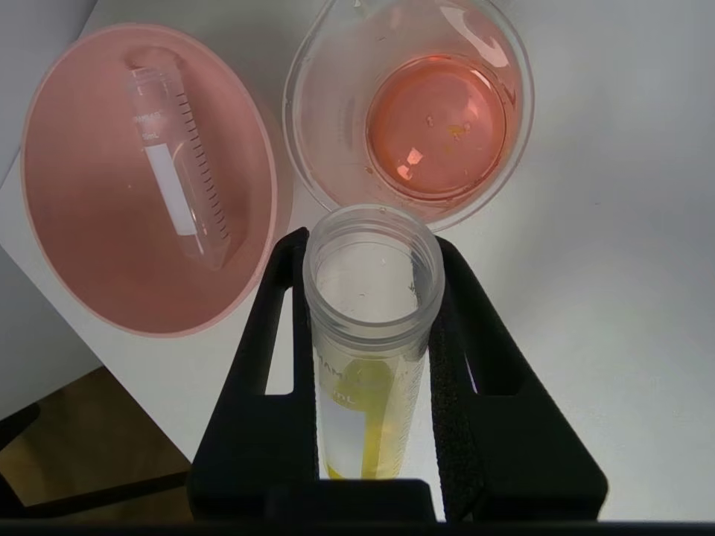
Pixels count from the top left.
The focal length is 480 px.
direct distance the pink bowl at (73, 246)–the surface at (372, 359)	22.2 cm
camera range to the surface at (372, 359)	10.9 cm
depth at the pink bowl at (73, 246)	25.7 cm
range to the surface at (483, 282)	26.8 cm
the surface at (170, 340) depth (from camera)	33.5 cm
